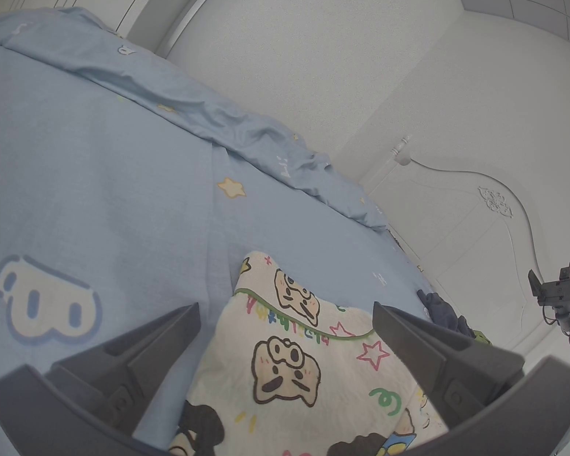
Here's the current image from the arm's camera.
point <274, 212> z-depth: 24.4 cm.
nearest pick (point <369, 100>, point <204, 350>): Point <204, 350>.
distance camera to point <357, 56>: 103.8 cm.
camera-nearest of point <180, 290> and point <430, 82>: Point <180, 290>.
